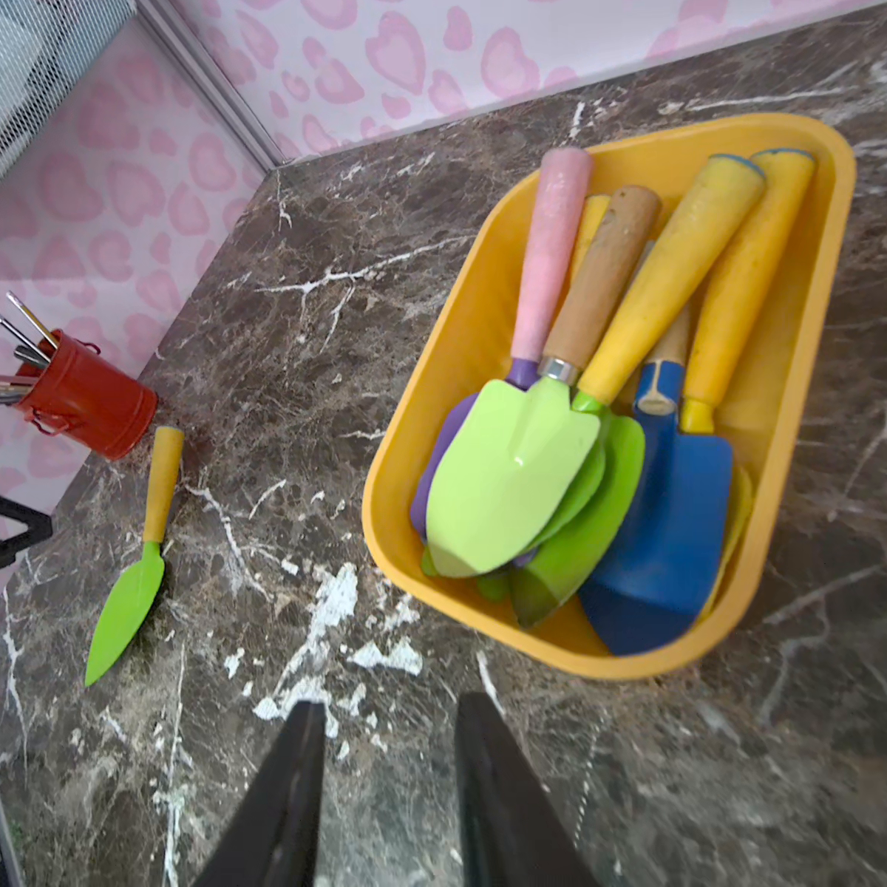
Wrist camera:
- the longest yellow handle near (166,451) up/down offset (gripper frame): down 12.1cm
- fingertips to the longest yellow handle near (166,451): 41.5cm
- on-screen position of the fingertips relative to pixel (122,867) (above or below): above
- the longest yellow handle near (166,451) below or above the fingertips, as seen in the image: above
